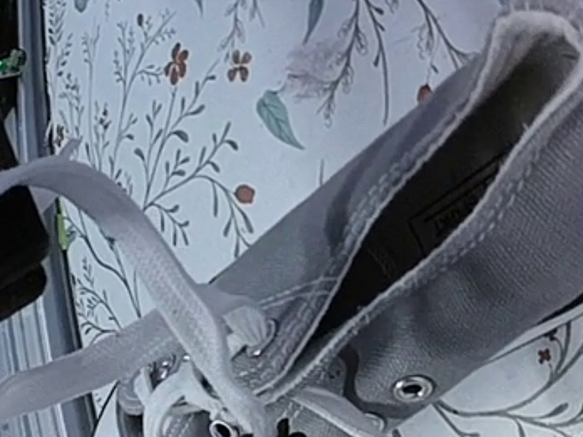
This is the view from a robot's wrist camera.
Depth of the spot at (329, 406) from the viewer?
Around 12.4 centimetres
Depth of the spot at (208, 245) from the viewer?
Around 23.9 centimetres
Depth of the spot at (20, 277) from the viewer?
Around 8.9 centimetres
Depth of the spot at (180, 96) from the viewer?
Around 25.9 centimetres
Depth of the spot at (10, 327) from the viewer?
Around 38.6 centimetres
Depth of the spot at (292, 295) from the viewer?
Around 12.6 centimetres
